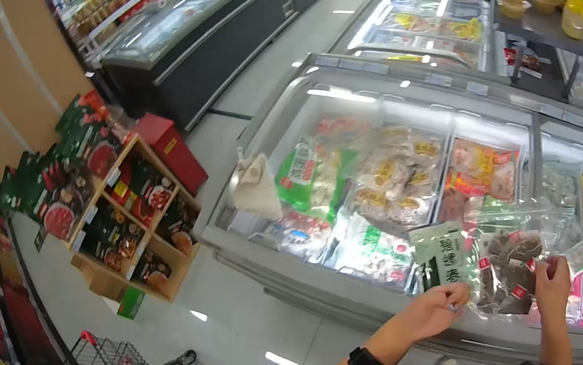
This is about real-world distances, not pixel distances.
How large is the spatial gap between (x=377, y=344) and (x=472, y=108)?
0.86m

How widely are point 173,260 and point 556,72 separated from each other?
7.456 feet

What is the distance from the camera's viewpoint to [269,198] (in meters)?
0.83

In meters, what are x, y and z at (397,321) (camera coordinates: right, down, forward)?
(0.140, 0.199, 0.373)

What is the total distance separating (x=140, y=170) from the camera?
147.5 cm

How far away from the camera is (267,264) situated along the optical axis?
0.79 metres

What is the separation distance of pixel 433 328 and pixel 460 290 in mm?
73

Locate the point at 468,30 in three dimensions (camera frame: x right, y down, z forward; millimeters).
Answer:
(1012, -929, 1393)

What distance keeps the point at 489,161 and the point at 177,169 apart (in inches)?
64.73

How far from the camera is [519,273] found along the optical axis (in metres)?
0.37

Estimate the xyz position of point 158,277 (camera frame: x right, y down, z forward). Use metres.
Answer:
(-0.877, 0.590, 1.718)

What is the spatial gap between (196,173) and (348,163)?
1.27 m

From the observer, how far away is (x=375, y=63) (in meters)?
1.02

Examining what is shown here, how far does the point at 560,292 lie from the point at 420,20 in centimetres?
177.9

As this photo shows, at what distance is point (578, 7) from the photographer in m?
0.44

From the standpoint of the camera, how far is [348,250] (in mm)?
828

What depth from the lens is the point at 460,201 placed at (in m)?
0.92

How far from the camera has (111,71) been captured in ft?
7.55
